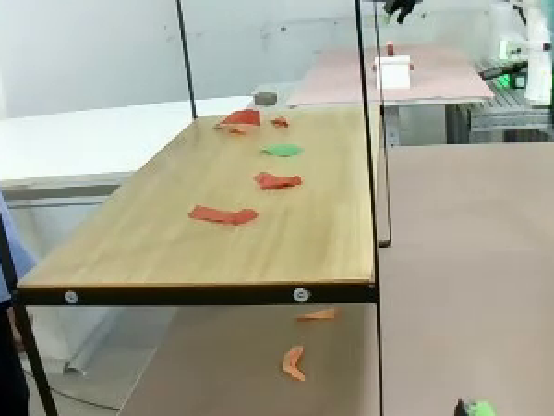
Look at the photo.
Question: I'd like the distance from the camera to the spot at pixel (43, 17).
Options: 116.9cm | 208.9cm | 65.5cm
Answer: 208.9cm

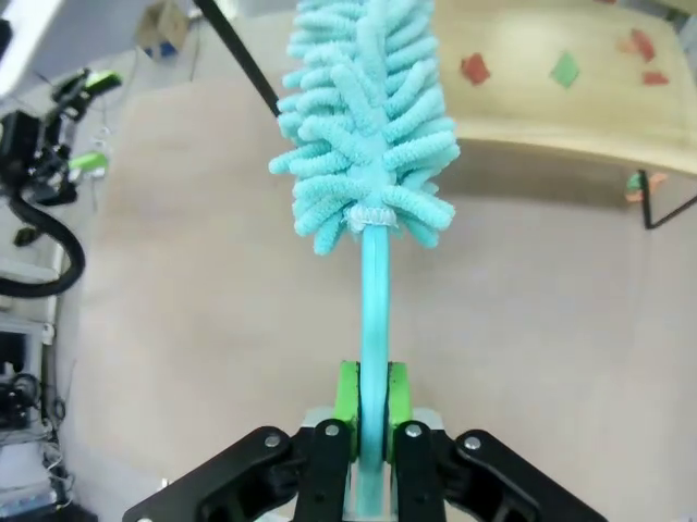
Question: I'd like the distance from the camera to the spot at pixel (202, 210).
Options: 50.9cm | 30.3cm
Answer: 50.9cm

